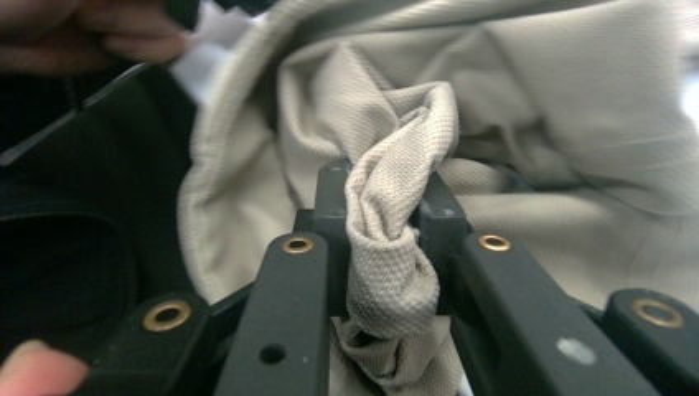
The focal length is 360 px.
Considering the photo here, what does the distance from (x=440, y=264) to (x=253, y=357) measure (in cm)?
5.0

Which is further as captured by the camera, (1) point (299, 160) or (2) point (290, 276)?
(1) point (299, 160)

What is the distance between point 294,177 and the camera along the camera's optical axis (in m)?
0.145

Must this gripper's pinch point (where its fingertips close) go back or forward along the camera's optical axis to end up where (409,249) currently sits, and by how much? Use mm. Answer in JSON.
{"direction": "back", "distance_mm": 33}

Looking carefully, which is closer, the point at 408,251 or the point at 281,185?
the point at 408,251

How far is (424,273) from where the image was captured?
0.083m

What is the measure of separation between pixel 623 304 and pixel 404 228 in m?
0.042

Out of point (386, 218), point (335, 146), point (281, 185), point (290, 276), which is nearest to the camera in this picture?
point (290, 276)

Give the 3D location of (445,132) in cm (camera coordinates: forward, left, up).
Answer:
(9.8, -2.7, 1.8)

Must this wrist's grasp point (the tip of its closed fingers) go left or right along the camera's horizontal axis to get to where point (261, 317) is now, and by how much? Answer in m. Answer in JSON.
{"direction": "left", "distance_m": 0.022}

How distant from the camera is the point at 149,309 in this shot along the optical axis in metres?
0.060

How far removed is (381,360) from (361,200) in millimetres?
43

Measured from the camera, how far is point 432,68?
0.452 ft

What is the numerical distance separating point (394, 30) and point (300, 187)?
0.068 m

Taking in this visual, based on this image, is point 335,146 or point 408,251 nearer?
point 408,251

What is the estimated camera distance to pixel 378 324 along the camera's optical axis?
3.31 inches

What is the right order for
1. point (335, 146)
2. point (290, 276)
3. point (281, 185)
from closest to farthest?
point (290, 276)
point (335, 146)
point (281, 185)

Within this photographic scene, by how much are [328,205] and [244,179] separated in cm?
7.4

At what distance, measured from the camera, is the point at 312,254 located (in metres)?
0.070

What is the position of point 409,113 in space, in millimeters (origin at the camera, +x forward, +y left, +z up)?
(119, -20, 28)

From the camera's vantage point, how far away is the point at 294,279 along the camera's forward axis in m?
0.063

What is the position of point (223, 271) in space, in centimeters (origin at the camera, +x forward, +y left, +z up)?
(13.1, 4.6, -2.7)

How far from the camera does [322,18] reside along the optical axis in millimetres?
133

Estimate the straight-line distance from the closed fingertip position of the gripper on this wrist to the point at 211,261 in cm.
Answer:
6.2

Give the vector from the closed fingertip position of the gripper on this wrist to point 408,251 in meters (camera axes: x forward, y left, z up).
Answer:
(-0.033, -0.004, -0.005)

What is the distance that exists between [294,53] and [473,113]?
0.241 ft

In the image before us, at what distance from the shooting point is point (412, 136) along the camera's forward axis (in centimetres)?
10.0
